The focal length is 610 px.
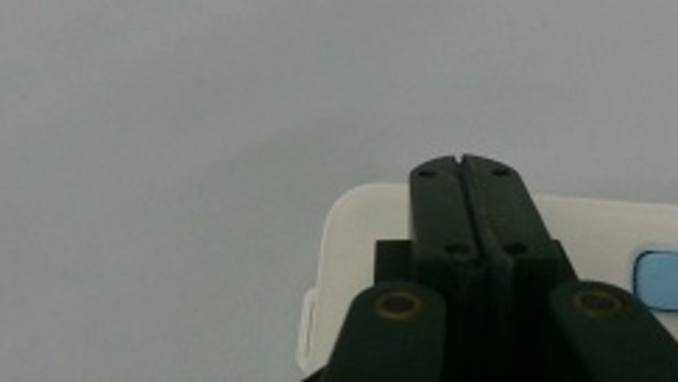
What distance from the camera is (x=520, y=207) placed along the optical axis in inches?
3.52

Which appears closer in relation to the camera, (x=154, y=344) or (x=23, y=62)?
(x=154, y=344)

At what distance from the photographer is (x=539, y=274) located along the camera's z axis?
7.6cm

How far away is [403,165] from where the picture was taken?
0.533 ft

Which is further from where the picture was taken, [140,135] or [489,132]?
[140,135]

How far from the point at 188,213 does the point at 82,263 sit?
34 millimetres

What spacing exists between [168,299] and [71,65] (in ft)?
0.260

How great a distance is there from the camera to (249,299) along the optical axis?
0.549ft

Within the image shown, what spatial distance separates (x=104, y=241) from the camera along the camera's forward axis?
7.12 inches

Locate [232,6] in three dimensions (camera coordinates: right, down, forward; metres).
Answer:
(-0.031, -0.055, 0.183)

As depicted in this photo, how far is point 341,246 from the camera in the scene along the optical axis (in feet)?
0.437

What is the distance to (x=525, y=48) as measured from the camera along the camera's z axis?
0.159 m

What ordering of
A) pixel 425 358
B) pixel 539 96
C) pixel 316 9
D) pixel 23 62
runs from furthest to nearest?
pixel 23 62 > pixel 316 9 > pixel 539 96 > pixel 425 358

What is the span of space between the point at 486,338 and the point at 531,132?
0.295ft

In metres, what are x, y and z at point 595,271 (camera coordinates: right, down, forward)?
(0.052, 0.016, 0.118)

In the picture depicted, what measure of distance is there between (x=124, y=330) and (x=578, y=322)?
0.458ft

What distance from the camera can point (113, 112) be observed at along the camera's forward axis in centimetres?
18.7

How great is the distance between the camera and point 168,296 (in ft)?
0.569

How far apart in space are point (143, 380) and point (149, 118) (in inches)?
2.88

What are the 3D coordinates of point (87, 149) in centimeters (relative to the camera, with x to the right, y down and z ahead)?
(-7.3, -1.3, 18.7)

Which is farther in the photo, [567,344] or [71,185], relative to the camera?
[71,185]

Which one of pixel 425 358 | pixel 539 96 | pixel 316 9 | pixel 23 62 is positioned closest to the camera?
pixel 425 358

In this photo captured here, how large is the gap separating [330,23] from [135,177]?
7.1 cm
